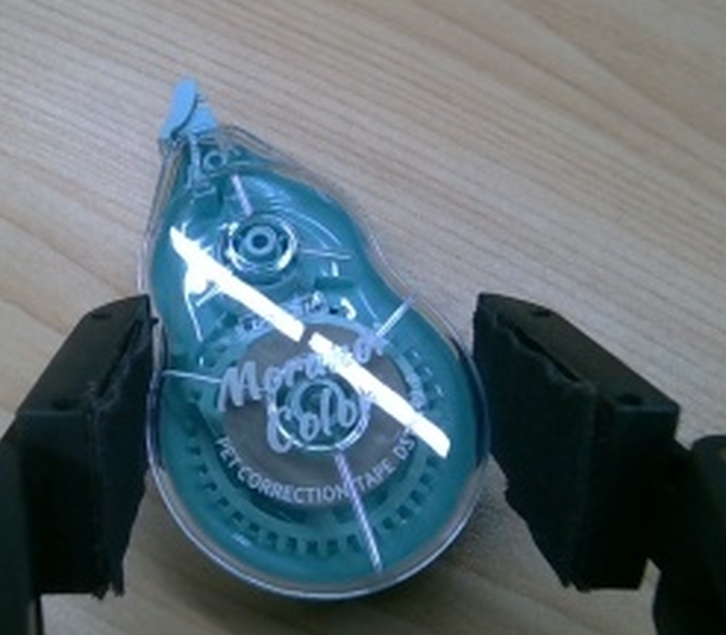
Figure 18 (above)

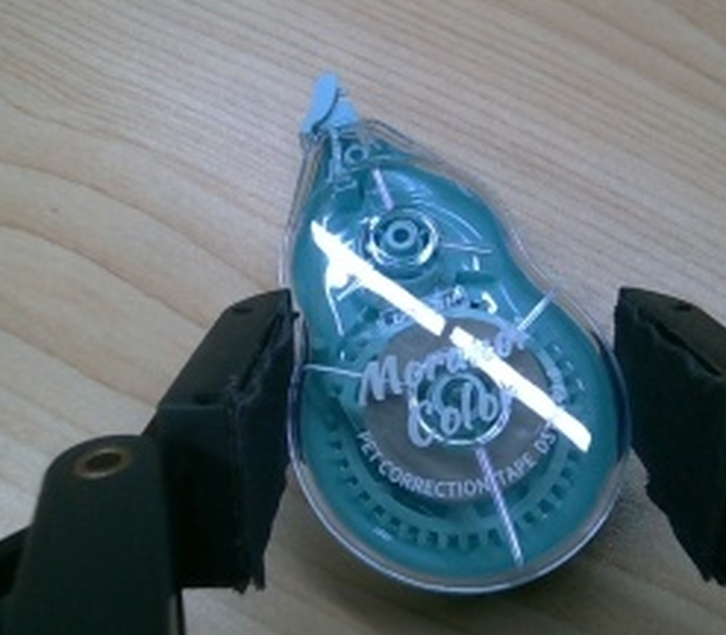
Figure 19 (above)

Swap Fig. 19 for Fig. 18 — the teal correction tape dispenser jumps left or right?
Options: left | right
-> left
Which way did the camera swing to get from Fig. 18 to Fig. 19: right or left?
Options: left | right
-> left
